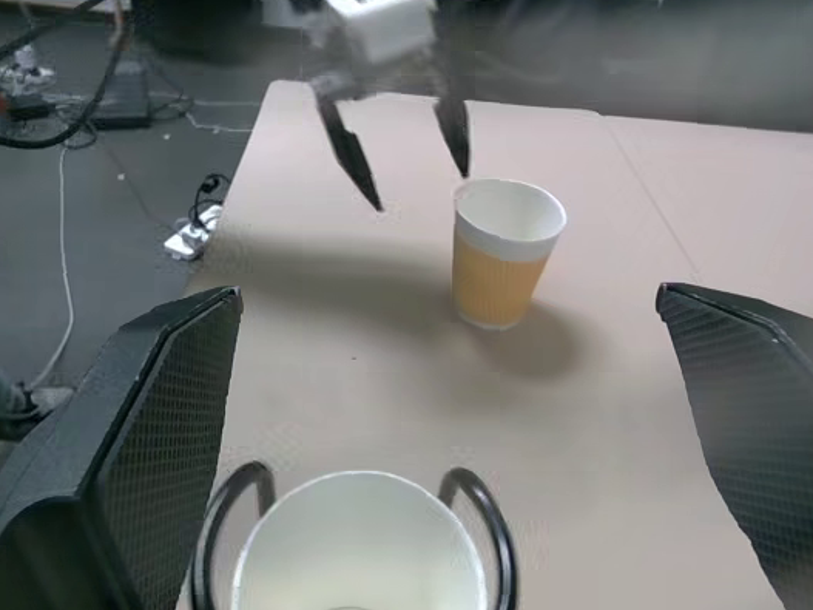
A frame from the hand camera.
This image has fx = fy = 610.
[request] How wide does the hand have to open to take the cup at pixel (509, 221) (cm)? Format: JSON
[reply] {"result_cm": 6.0}
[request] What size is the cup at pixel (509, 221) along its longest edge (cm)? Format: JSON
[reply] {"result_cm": 10.2}
